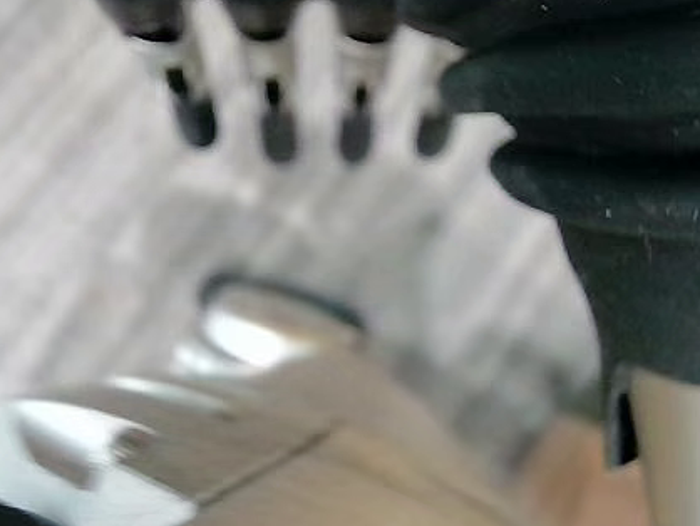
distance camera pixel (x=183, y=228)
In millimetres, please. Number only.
514
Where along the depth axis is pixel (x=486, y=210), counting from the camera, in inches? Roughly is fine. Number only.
24
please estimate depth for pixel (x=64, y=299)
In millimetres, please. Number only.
484
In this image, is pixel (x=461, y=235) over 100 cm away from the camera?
No.
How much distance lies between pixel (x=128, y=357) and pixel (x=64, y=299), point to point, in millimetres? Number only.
87
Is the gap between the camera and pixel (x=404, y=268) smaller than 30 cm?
No.
